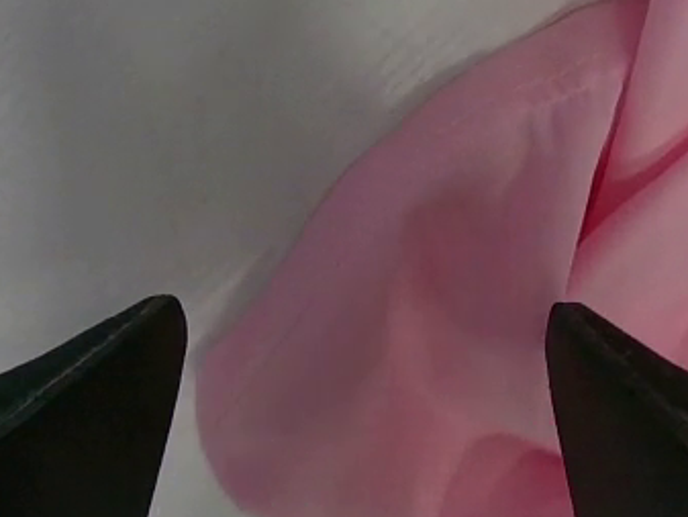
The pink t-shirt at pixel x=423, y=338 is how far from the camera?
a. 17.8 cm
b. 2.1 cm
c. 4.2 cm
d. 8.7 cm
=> a
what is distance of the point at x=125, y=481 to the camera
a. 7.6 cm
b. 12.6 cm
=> b
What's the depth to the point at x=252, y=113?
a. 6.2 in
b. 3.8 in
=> a
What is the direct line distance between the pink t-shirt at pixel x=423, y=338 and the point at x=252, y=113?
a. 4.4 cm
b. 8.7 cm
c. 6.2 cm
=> c
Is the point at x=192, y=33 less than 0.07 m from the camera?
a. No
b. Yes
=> a
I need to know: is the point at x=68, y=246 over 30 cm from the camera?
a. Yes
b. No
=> b
